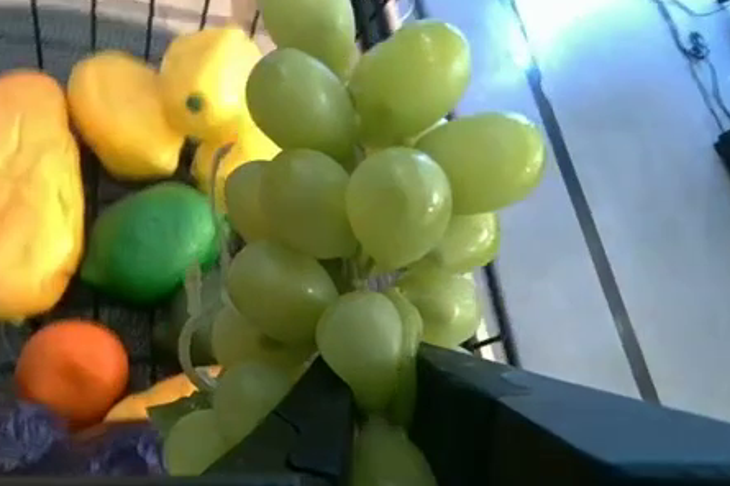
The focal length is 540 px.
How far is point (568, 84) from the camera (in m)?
2.060
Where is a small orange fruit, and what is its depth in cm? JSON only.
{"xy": [71, 373], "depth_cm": 21.3}
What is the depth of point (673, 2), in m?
2.662
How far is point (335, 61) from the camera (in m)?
0.114
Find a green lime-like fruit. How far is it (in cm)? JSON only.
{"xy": [155, 233], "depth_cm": 23.6}
